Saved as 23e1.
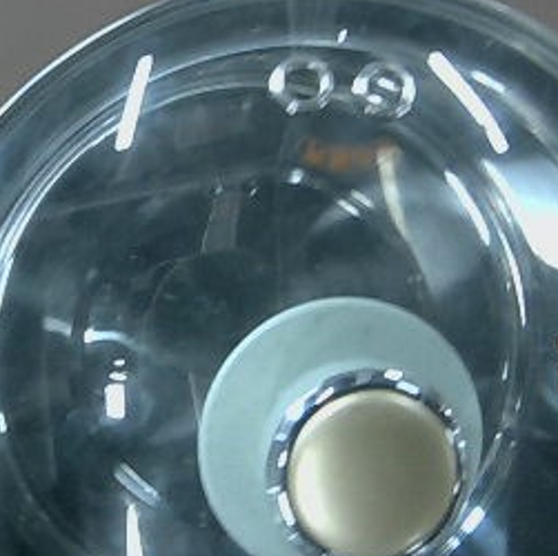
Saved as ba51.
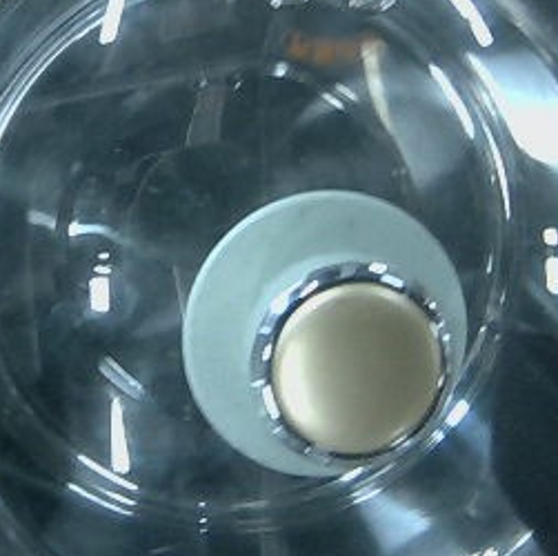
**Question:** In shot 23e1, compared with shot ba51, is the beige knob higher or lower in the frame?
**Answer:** lower

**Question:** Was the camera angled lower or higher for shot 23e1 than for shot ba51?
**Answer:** higher

